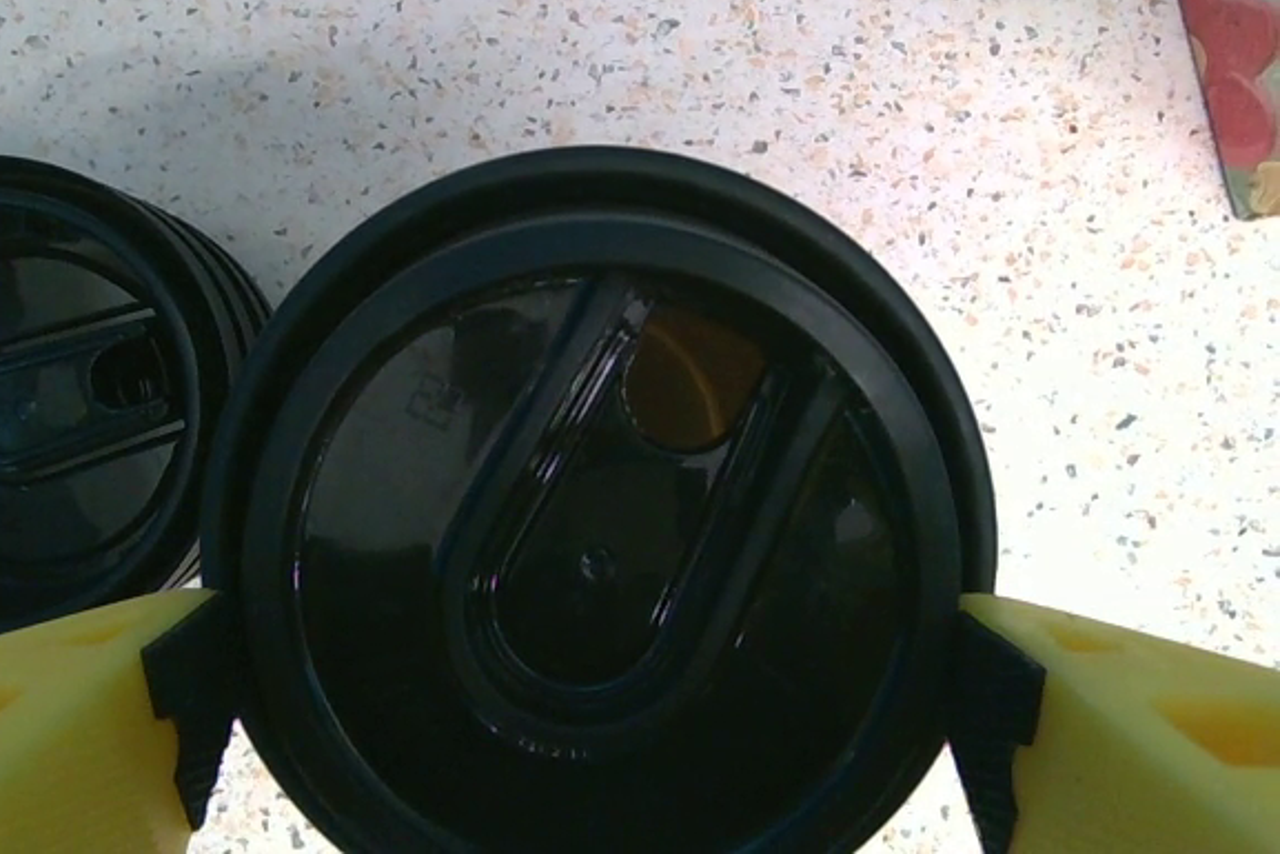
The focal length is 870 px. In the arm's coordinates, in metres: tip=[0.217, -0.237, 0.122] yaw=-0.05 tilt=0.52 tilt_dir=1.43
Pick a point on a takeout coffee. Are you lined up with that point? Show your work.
Takeout coffee: pixel (606, 542)
Spot straight below the gripper: (581, 637)
Error right in the picture ≈ 0.002 m
Error up in the picture ≈ 0.010 m
Picture right, in the arm's axes = (cos(yaw), sin(yaw)) = (cos(-0.05), sin(-0.05)) = (0.999, -0.050)
Picture up, in the arm's axes = (-sin(yaw), cos(yaw)) = (0.050, 0.999)
Move = error right × picture right + error up × picture up = 0.002 × (0.999, -0.050) + 0.010 × (0.050, 0.999) = (0.002, 0.010) m
Goal = tip + move = (0.217, -0.237) + (0.002, 0.010) = (0.219, -0.227) m
Length of the move = √(0.002² + 0.010²) = 0.010 m
Lined up (within 0.02 m)? 0.010 < 0.02, so yes
